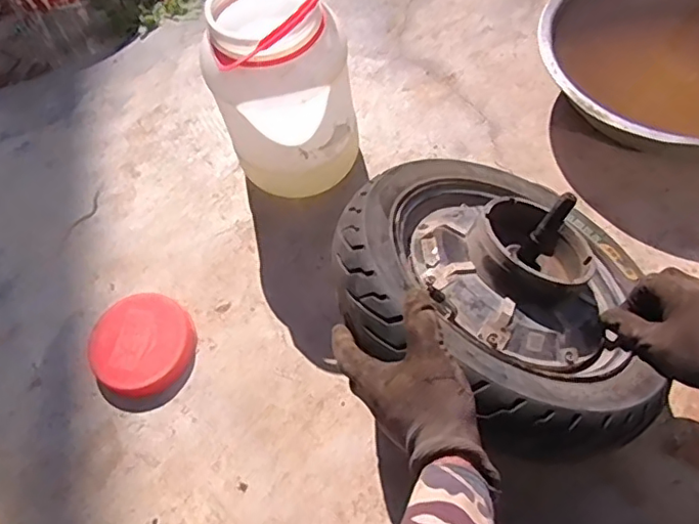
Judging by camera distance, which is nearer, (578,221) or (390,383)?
(390,383)

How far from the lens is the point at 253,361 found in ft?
2.41

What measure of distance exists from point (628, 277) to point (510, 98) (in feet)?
1.22

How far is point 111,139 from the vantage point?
0.93m

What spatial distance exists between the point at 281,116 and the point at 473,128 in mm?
327

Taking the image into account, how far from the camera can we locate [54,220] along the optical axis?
86.2 centimetres

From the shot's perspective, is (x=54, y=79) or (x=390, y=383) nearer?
(x=390, y=383)

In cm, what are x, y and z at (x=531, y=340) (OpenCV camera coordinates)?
(16.7, 7.2, 53.8)

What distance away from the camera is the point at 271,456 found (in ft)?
2.23

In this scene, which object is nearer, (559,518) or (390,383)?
(390,383)

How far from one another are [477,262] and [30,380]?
1.906ft

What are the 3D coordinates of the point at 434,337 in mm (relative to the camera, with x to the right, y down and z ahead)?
(66, 59, 457)

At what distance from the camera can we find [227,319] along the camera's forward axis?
767 mm

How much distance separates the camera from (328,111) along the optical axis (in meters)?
0.71

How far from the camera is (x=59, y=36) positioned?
44.65 inches

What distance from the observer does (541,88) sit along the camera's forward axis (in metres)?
0.91

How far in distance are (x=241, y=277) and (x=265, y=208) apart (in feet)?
0.38

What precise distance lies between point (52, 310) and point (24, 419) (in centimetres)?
14.6

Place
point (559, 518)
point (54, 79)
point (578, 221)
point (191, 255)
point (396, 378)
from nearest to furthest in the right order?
point (396, 378)
point (559, 518)
point (578, 221)
point (191, 255)
point (54, 79)

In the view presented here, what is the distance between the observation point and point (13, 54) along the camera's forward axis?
4.466ft

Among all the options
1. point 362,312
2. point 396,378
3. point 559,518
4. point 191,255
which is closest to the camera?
point 396,378

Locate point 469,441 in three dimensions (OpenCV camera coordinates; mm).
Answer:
(88, 132, 431)

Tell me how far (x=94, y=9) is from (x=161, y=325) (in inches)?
27.98
